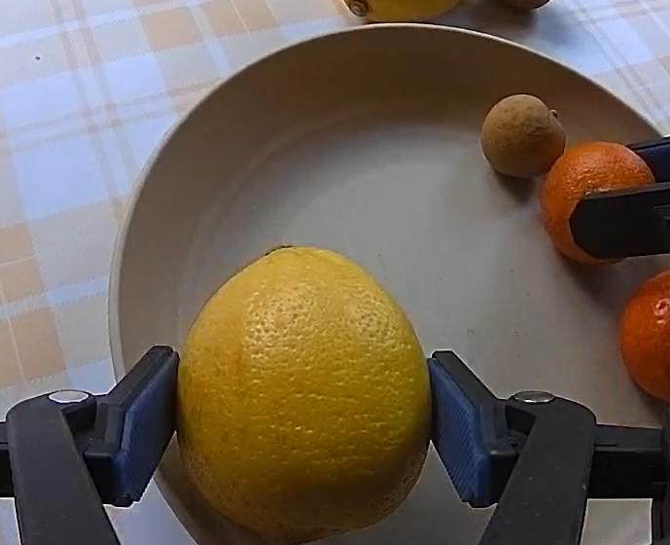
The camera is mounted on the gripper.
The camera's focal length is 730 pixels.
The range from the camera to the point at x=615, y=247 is 19.2 centimeters.
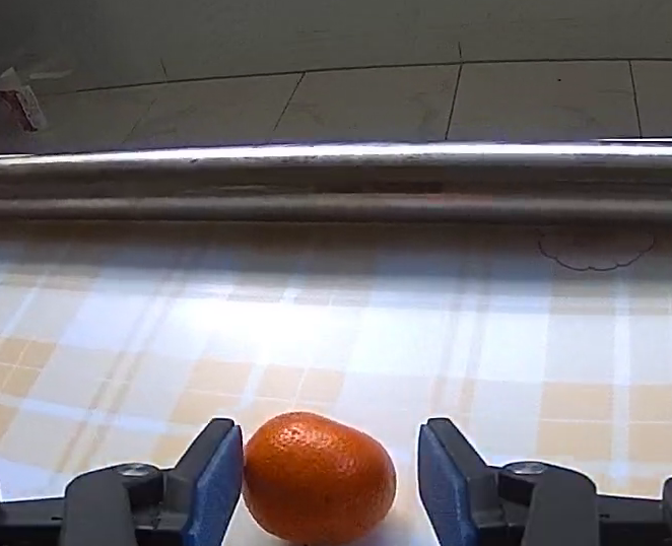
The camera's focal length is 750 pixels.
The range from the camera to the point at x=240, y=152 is 26.9 centimeters.
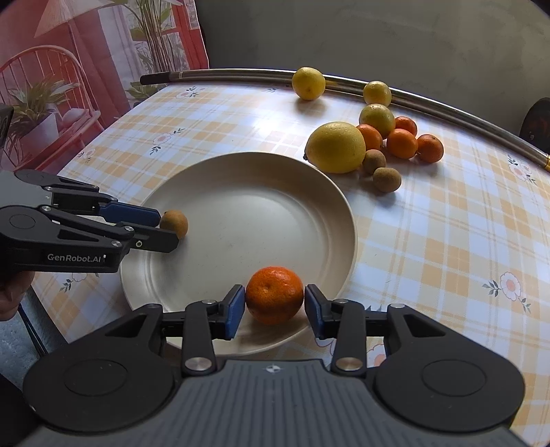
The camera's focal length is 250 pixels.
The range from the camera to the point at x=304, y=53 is 121.4 centimeters.
